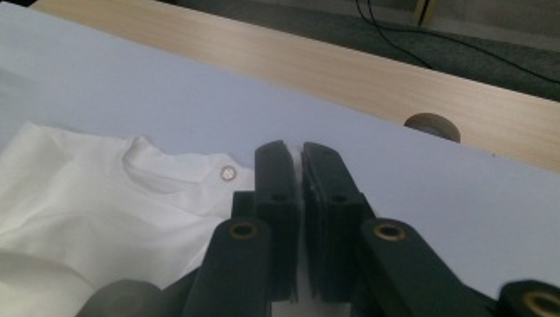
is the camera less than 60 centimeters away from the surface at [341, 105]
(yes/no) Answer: yes
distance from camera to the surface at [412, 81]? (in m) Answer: 0.382 meters
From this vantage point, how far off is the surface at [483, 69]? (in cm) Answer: 130.8 centimeters
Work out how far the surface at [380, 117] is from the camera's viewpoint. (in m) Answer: 0.356 meters
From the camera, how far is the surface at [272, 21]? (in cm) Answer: 152.1 centimeters
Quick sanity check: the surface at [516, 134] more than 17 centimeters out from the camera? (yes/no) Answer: yes
